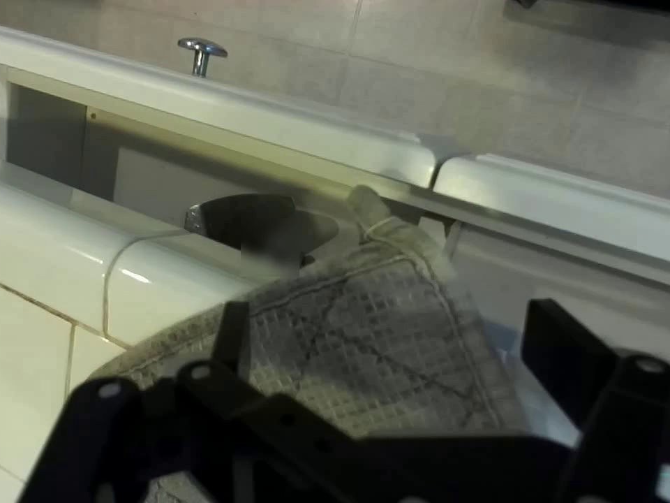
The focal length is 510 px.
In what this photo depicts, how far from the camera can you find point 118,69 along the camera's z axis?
0.27 m

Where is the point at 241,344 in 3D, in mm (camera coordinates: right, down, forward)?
(-24, 23, 128)

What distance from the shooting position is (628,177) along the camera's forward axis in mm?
956

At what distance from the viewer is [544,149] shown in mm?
1000

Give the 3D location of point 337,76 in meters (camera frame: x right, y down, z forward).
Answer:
(0.004, -0.388, 1.144)

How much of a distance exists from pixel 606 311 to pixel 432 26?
87.7 cm

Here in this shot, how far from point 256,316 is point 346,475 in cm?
9.2

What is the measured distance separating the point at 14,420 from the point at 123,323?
0.336ft

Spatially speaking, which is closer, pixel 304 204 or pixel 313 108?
pixel 313 108

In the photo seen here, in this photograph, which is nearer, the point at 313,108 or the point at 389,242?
the point at 389,242

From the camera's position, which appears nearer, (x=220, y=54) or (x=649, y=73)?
(x=220, y=54)

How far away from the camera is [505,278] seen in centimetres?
32.3

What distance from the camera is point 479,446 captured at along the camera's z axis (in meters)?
0.10

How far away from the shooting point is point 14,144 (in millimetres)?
389

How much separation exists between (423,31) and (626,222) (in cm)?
96.1

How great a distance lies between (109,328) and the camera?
215 mm

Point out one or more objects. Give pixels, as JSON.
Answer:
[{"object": "towel", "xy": [361, 342]}]

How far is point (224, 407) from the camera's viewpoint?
99 mm
